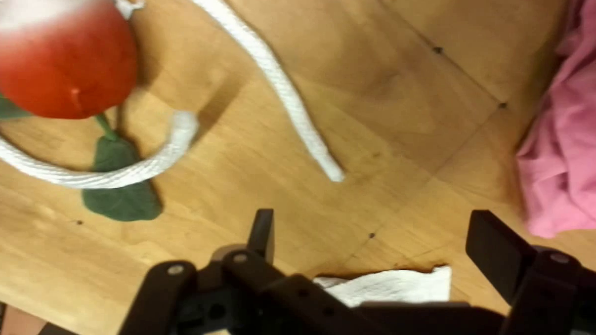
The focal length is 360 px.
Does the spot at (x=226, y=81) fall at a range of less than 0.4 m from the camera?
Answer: Yes
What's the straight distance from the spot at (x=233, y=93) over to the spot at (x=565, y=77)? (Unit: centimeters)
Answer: 22.8 cm
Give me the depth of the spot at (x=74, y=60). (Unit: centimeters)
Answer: 21.4 cm
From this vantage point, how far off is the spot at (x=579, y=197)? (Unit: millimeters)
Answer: 272 mm
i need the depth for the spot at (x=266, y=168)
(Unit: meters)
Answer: 0.305 m
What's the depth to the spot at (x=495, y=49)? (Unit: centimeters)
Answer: 25.6 cm
